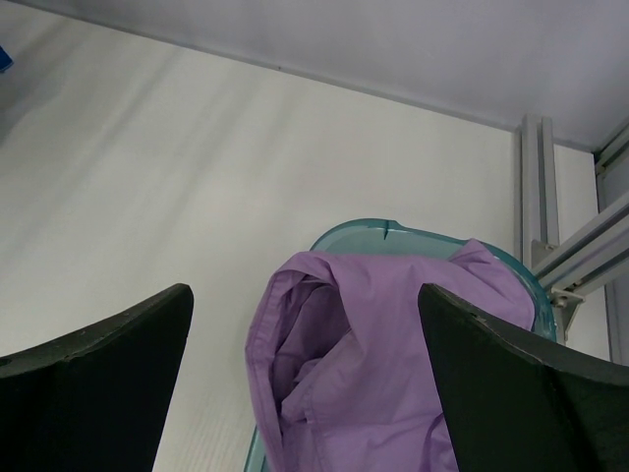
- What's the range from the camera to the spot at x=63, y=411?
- 7.2 centimeters
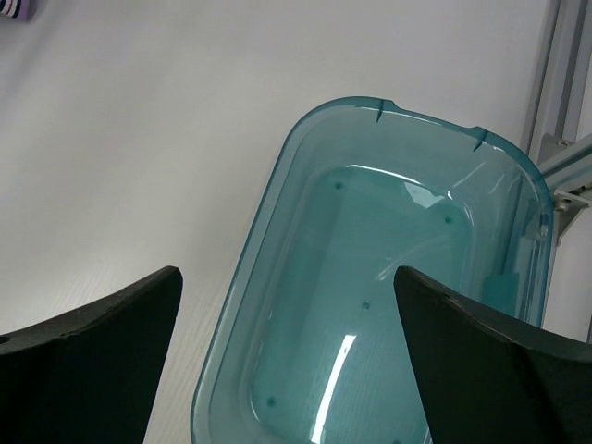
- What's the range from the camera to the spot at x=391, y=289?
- 38.3 centimeters
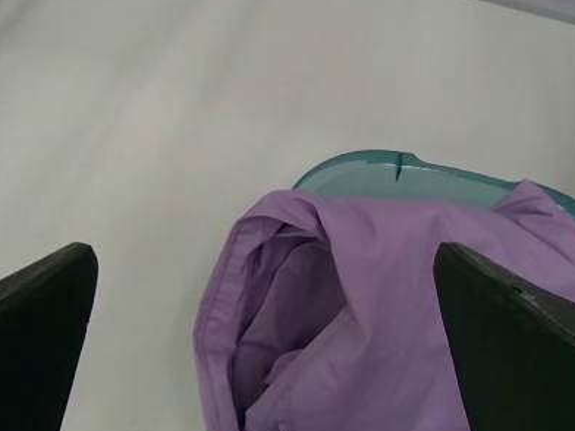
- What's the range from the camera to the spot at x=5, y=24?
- 57.4 centimeters
